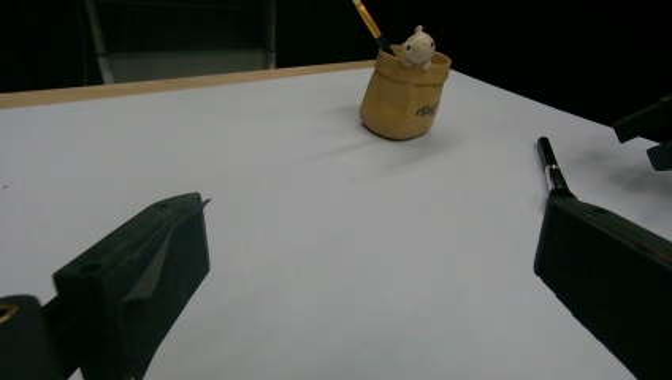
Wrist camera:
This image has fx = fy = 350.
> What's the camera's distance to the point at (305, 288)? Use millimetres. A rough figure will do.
Judging by eye, the point at (305, 288) is 188 mm from the camera.
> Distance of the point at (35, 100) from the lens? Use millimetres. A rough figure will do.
Looking through the camera, the point at (35, 100) is about 367 mm away.
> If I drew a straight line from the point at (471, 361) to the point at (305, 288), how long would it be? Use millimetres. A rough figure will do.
The real-world distance between the point at (471, 361) and the point at (305, 288) is approximately 91 mm.
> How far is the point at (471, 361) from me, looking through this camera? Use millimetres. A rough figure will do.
From where the picture was taken, the point at (471, 361) is about 166 mm away.
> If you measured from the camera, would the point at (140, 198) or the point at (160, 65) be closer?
In the comparison between the point at (140, 198) and the point at (160, 65), the closer to the camera is the point at (140, 198).
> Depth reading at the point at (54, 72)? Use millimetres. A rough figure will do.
The photo places the point at (54, 72) at a depth of 1333 mm.
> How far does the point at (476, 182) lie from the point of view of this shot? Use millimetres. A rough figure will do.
Seen from the camera, the point at (476, 182) lies at a depth of 307 mm.
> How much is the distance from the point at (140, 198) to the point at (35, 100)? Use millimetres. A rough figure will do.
Straight-line distance, the point at (140, 198) to the point at (35, 100): 255 mm.
